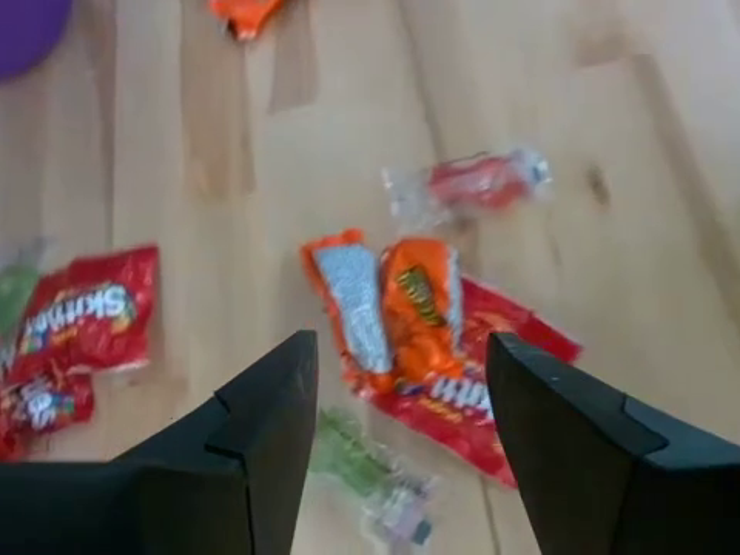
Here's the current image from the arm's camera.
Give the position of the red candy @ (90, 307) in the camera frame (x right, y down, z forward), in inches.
(-5.6, 0.7, 10.0)
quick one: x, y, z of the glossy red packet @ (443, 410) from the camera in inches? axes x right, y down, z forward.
(1.3, 2.3, 8.6)
